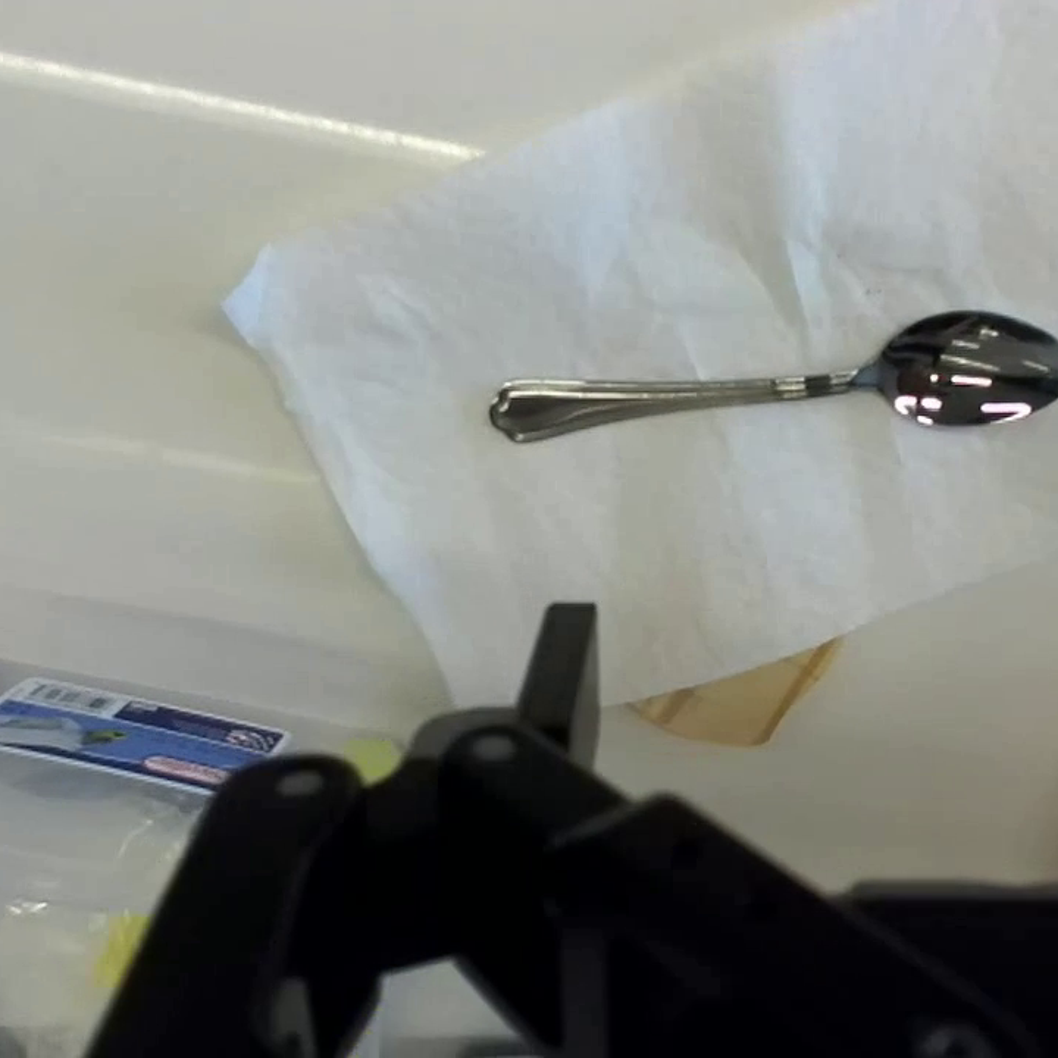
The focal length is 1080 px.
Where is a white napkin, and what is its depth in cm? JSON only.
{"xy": [957, 152], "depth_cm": 29.5}
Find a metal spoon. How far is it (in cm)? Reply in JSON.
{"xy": [970, 369], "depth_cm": 30.5}
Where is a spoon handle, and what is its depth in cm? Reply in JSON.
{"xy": [545, 406], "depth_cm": 32.9}
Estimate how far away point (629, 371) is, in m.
0.324
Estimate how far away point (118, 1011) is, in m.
0.080
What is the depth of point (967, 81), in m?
0.288
